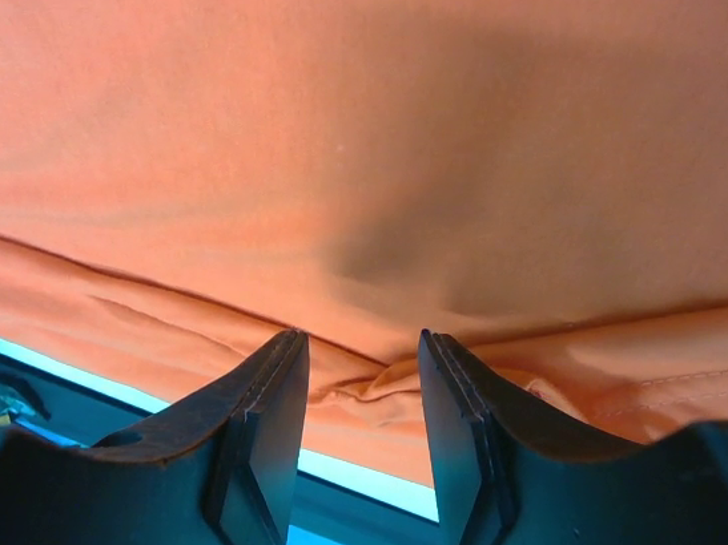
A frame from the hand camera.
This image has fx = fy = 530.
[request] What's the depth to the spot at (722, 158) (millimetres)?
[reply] 97 mm
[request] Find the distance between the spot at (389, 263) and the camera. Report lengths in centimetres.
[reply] 15.1 cm
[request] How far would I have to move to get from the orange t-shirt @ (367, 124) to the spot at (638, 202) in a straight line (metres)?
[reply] 0.061 m
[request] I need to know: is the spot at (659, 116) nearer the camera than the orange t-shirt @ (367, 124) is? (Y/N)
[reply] Y
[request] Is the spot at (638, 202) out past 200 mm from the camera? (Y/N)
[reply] N
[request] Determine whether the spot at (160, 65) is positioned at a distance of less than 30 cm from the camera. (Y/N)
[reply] Y
